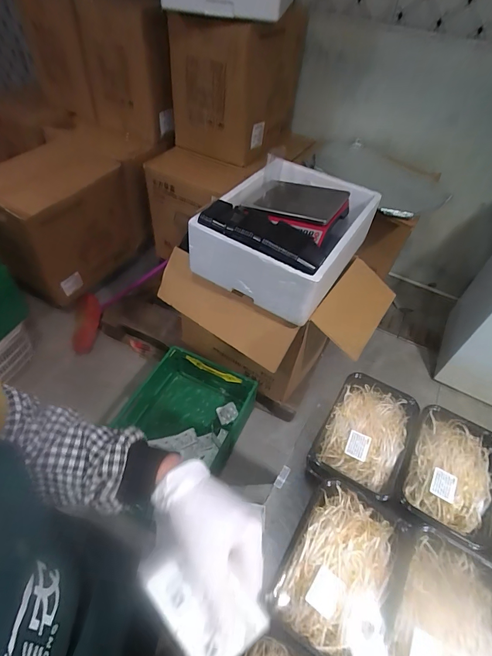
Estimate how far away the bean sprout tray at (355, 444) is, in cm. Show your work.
Edges: (360, 372), (323, 480)
Actual size ~ 17.6 cm
Size in the image = sqrt((360 - 323)**2 + (480 - 372)**2) = 114 px
Focal length ~ 360 px
Distance = focal length * actual size / size in the image = 360 * 17.6 / 114 = 55.6 cm
